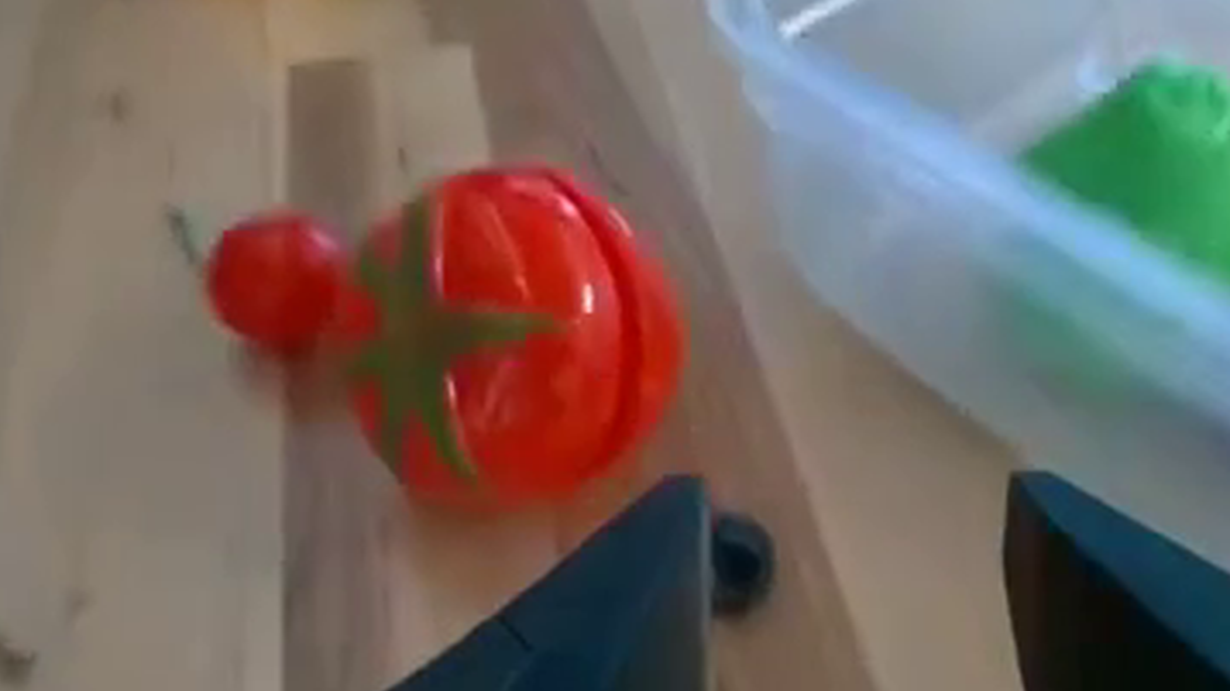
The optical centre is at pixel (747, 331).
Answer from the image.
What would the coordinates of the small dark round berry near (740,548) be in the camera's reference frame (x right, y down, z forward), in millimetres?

(-4, 35, 177)

